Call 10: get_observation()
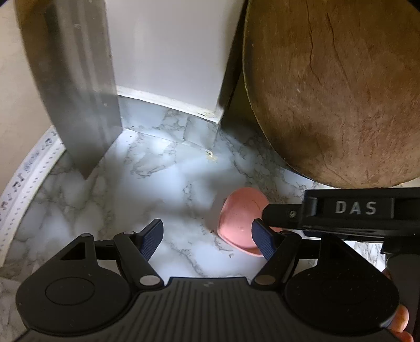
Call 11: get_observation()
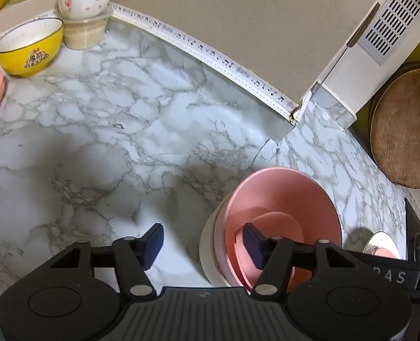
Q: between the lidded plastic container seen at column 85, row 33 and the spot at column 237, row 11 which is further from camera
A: Looks like the lidded plastic container seen at column 85, row 33.
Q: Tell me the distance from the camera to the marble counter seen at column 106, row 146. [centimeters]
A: The depth is 22.7 cm.
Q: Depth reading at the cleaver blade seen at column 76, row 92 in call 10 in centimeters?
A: Somewhere near 14.3 cm.
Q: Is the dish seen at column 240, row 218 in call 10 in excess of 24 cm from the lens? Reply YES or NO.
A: NO
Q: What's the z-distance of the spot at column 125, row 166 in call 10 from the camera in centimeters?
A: 22.1 cm or so.
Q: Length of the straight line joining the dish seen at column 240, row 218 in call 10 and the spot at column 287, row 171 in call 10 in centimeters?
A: About 12.3 cm apart.
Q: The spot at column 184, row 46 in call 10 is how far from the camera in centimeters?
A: About 15.8 cm.
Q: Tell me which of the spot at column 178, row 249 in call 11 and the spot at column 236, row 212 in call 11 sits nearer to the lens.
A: The spot at column 236, row 212 in call 11 is closer to the camera.
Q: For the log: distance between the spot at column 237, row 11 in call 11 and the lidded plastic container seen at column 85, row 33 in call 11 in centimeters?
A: Estimated: 26.9 cm.
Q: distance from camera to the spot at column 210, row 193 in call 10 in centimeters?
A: The depth is 22.3 cm.
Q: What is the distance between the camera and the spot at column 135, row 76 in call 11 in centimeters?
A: The depth is 30.3 cm.
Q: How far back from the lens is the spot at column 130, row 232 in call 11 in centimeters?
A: The camera is 19.0 cm from the spot at column 130, row 232 in call 11.
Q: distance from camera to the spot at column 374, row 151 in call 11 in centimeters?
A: Approximately 44.1 cm.
